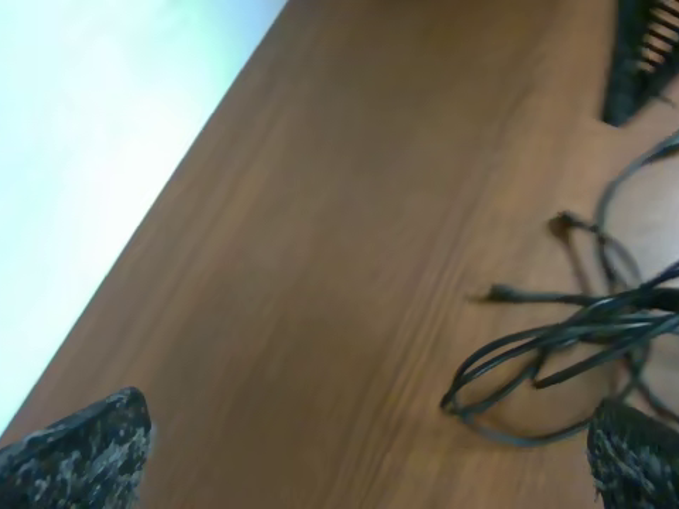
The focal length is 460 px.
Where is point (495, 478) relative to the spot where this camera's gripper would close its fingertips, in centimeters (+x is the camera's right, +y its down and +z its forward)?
(11.5, 14.1, 25.2)

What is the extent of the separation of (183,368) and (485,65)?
0.489 m

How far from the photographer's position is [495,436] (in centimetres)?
35.9

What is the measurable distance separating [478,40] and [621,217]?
0.981 feet

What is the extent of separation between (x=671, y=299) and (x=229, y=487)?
1.321 feet

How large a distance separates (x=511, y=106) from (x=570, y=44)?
11.0 cm

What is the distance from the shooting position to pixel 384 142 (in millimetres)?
542

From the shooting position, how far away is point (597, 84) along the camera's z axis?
1.562 feet

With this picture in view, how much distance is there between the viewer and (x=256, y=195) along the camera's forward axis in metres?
0.572

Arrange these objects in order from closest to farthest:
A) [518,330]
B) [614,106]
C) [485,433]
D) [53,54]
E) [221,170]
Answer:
[614,106]
[485,433]
[518,330]
[53,54]
[221,170]

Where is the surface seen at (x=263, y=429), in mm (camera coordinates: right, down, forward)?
(-69, 162, 433)

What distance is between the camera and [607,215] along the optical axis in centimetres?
40.8

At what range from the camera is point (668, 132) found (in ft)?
1.387

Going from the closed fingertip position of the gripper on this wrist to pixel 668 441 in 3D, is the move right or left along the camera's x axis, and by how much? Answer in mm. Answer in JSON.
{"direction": "right", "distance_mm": 46}

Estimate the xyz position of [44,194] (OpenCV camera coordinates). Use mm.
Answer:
(-313, -64, 515)

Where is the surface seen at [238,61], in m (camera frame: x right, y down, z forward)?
(-0.148, -0.285, 0.692)

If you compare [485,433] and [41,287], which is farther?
[41,287]

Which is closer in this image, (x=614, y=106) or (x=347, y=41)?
(x=614, y=106)

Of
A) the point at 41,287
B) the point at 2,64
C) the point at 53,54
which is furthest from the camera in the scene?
the point at 41,287

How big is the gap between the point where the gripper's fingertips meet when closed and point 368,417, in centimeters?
32.7

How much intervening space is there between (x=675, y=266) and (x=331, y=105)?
42.9 centimetres

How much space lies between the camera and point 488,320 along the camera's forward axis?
1.323ft

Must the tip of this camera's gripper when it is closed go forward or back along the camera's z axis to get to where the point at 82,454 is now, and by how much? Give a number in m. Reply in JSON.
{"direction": "back", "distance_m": 0.019}

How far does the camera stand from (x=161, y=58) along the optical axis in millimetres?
587

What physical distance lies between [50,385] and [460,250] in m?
0.482

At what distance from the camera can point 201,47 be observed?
2.075ft

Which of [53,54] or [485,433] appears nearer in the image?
[485,433]
